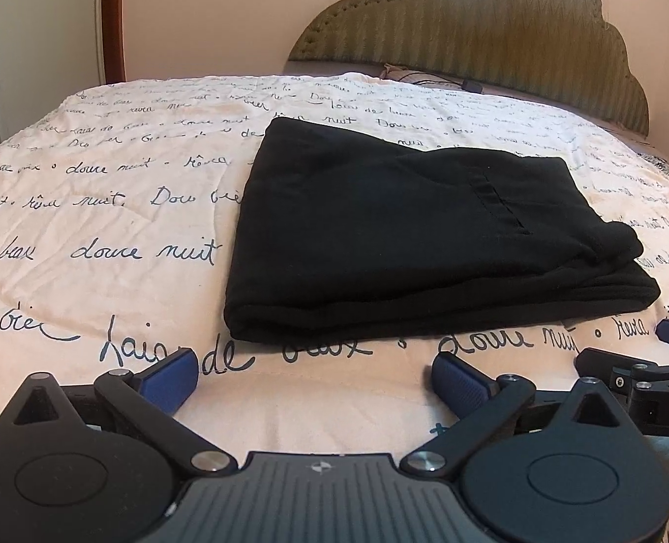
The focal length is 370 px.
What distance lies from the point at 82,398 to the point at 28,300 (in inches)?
4.67

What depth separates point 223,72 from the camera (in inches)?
53.04

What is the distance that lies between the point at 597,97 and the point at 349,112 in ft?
6.316

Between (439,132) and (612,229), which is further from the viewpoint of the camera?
(439,132)

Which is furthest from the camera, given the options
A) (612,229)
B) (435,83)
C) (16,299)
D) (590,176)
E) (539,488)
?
(435,83)

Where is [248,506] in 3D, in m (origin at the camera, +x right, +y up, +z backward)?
(-0.014, -0.038, -0.049)

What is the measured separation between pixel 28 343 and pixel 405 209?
0.697 feet

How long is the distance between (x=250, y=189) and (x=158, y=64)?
5.099 ft

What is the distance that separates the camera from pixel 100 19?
1.043 m

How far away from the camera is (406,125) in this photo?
428 mm

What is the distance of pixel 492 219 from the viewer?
7.84 inches

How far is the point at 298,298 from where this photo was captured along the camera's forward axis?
0.488ft

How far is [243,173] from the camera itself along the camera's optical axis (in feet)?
0.922

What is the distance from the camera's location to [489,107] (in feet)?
2.061

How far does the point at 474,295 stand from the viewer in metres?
0.160

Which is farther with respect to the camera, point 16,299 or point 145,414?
point 16,299

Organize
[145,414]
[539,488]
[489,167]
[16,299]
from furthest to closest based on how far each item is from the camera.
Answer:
[489,167] → [16,299] → [145,414] → [539,488]

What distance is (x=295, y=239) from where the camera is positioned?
175 mm

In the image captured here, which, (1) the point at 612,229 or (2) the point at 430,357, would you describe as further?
(1) the point at 612,229

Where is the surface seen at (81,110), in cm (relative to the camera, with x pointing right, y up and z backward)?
(-38.6, 24.6, -42.0)

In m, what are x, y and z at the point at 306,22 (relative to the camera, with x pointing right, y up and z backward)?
(-0.105, 1.014, -1.235)

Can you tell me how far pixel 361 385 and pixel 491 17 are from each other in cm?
171.3

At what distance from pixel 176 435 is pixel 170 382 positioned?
0.048 meters
